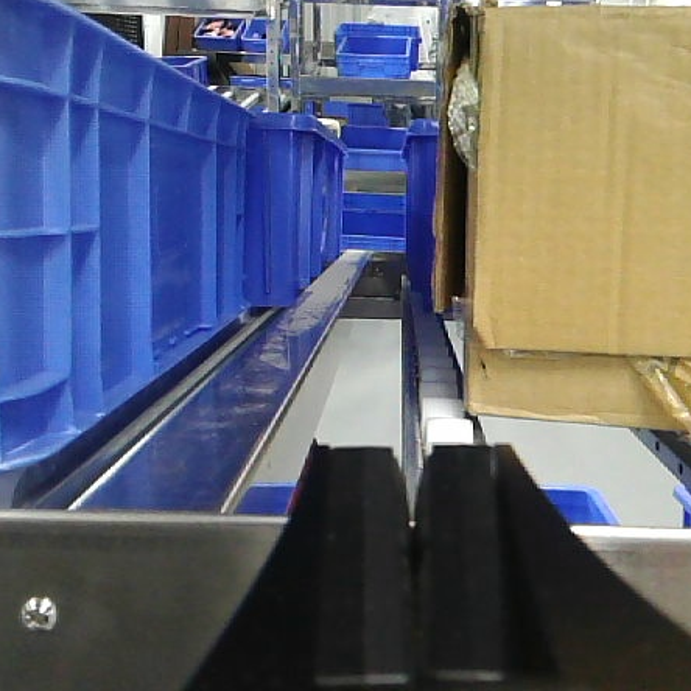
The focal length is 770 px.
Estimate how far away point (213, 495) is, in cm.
24.2
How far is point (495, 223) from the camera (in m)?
0.346
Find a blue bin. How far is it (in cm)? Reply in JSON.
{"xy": [55, 209], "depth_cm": 27.5}
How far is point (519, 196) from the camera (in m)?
0.344
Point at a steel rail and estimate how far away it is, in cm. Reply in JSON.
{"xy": [101, 599], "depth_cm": 17.8}
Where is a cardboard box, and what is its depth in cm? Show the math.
Location: (676, 195)
Opposite edges: (671, 8), (671, 427)
Span in pixels = 427 − 8 = 419 px
Actual span ≈ 18.4 cm
Depth = focal length × actual span ÷ span in pixels = 770 × 18.4 ÷ 419 = 33.8 cm
